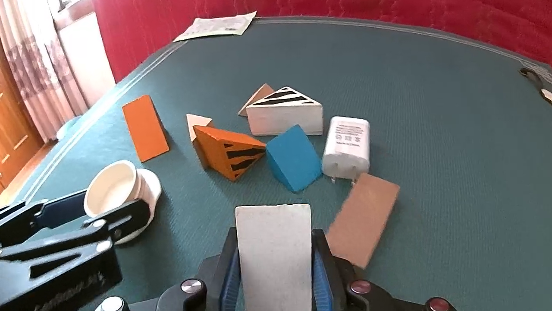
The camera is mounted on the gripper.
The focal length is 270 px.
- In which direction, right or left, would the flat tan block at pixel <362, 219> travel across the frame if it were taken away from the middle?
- Right
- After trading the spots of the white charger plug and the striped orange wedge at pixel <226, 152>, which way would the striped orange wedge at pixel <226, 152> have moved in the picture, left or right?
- Right
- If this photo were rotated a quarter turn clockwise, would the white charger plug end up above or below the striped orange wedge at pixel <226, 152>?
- Below
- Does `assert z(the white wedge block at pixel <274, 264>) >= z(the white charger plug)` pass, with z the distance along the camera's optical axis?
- No
